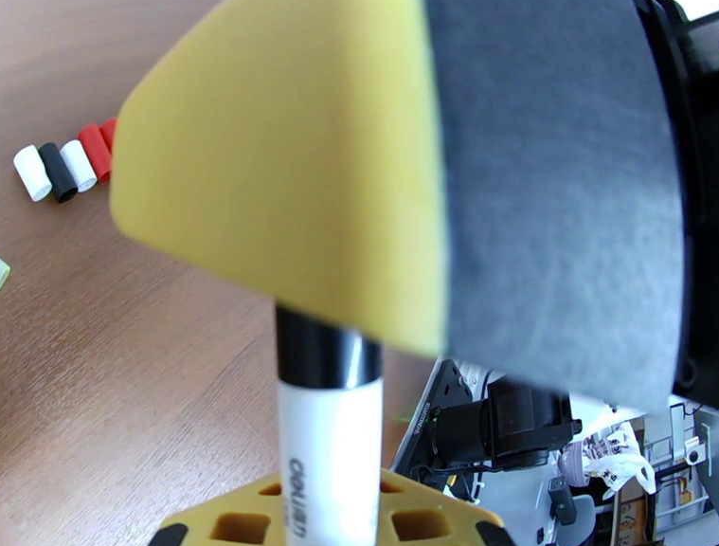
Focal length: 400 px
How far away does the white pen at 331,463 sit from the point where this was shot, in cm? 4.5 cm
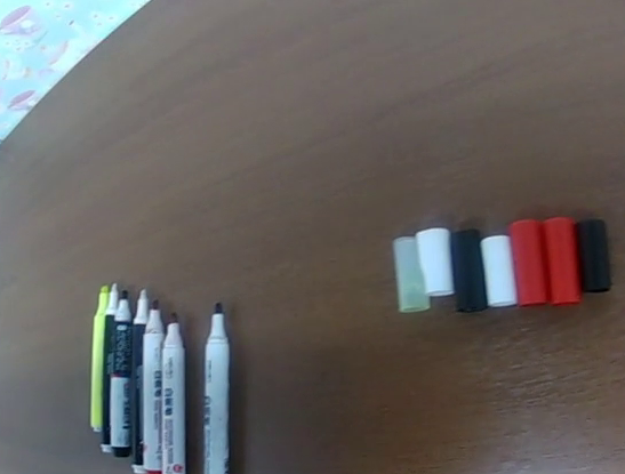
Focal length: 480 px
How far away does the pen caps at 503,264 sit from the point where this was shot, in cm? 21.1 cm
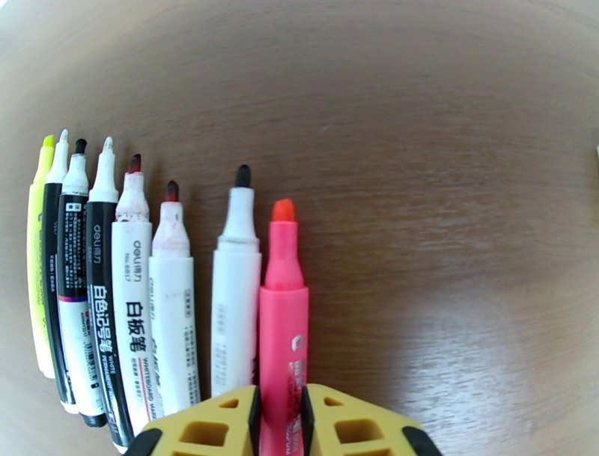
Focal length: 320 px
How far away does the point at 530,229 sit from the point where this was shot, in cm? 8.4 cm
